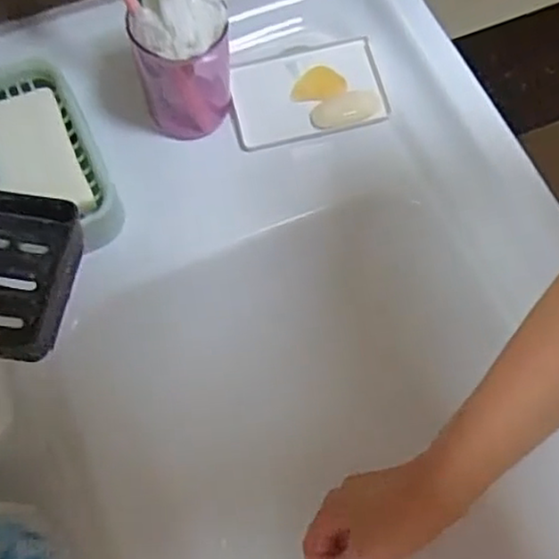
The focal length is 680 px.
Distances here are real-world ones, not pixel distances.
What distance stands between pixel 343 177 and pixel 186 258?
133 millimetres

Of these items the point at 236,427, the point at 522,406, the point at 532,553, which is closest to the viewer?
the point at 522,406

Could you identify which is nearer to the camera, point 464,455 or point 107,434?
point 464,455

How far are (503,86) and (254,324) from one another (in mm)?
1180

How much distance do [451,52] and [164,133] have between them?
9.17 inches

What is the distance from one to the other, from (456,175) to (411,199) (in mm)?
37

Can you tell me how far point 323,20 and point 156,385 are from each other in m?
0.322

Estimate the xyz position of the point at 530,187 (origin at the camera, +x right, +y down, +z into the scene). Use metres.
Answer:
(0.181, -0.066, 0.487)

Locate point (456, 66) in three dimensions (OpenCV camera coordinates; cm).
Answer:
(13.8, -16.6, 52.7)

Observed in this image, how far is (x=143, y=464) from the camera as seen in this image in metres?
0.525

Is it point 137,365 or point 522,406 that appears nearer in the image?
point 522,406

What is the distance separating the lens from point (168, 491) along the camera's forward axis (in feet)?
1.731

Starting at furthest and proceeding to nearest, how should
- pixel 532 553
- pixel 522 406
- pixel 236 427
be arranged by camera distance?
pixel 236 427, pixel 532 553, pixel 522 406

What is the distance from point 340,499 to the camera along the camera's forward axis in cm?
45.4

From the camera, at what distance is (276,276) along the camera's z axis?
52.4 centimetres

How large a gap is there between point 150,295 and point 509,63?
1249 millimetres

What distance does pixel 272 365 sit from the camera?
0.544 metres

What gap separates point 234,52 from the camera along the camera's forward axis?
544 millimetres

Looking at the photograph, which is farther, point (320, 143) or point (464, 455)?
point (320, 143)

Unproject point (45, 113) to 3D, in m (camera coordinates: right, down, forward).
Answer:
(-0.167, -0.118, 0.485)

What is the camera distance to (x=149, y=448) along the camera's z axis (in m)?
0.527

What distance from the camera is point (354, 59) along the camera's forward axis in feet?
1.784

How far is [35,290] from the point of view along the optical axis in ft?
1.080
